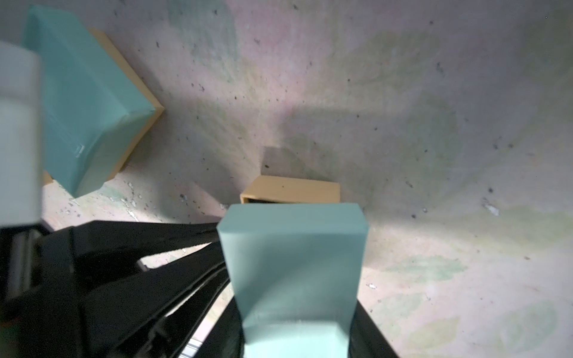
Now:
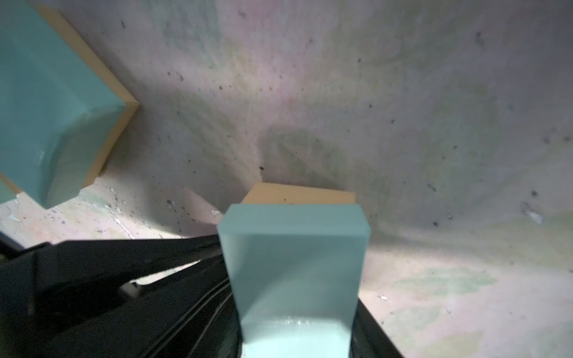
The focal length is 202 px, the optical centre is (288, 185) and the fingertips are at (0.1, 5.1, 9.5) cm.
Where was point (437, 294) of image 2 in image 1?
[418, 281]
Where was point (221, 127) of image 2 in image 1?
[234, 130]
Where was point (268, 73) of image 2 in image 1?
[276, 87]
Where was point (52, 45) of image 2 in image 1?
[101, 59]
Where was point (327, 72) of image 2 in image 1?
[323, 88]
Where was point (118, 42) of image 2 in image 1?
[151, 58]
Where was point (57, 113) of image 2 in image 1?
[100, 113]
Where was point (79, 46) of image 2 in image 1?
[119, 60]
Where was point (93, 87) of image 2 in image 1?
[132, 94]
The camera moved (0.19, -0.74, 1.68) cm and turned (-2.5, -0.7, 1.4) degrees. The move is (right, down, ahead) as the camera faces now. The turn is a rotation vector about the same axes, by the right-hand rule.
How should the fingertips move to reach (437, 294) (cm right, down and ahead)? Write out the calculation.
Same point in image 1: (418, 281)
Lens distortion: small
Without the rotation = (418, 281) rotated by (2.5, 0.7, -1.4) degrees = (421, 268)
Shift in y = 268 − 294 = -26 px
Pixels from centre = 268 − 185 = 83 px
Depth = (focal length × move down − pixels from centre × move ahead) ÷ shift = (202 × (-0.74) − 83 × 1.68) ÷ (-26) = (-149.48 − 139.44) ÷ (-26) = -288.92 ÷ (-26) = 11.1 cm
Right of the camera ≈ 8.2 cm
Down from the camera ≈ 5.6 cm
Offset = (right, down, depth) − fingertips = (8.2, 5.6, 11.1) − (0.1, 5.1, 9.5) = (8.1, 0.5, 1.6) cm
Is that point where the fingertips would close? no
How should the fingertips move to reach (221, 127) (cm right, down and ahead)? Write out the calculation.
Same point in image 1: (234, 130)
Lens distortion: small
Without the rotation = (234, 130) rotated by (2.5, 0.7, -1.4) degrees = (235, 122)
Shift in x = 235 − 221 = 14 px
Pixels from centre = 235 − 288 = -53 px
Depth = (focal length × move right − pixels from centre × move ahead) ÷ shift = (202 × 0.19 − (-53) × 1.68) ÷ 14 = (38.38 − (-89.04)) ÷ 14 = 127.42 ÷ 14 = 9.1 cm
Right of the camera ≈ -3.1 cm
Down from the camera ≈ -2.4 cm
Offset = (right, down, depth) − fingertips = (-3.1, -2.4, 9.1) − (0.1, 5.1, 9.5) = (-3.2, -7.5, -0.4) cm
Is that point where the fingertips would close? no
